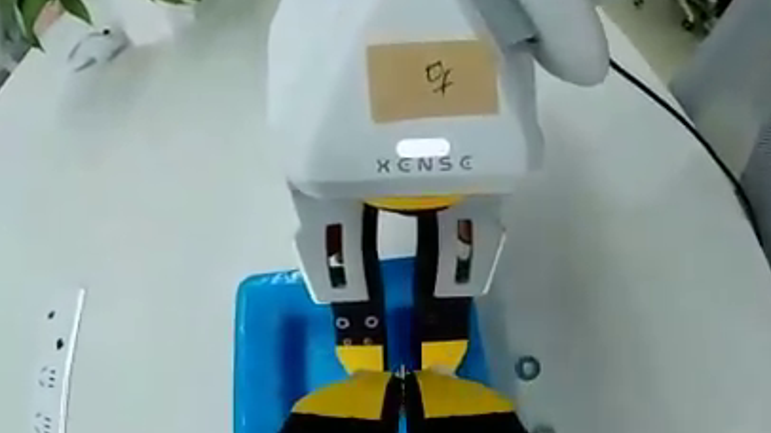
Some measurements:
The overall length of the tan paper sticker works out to 25 mm.
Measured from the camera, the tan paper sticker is 75 mm away.
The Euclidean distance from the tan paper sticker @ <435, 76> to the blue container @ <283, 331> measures 203 mm.
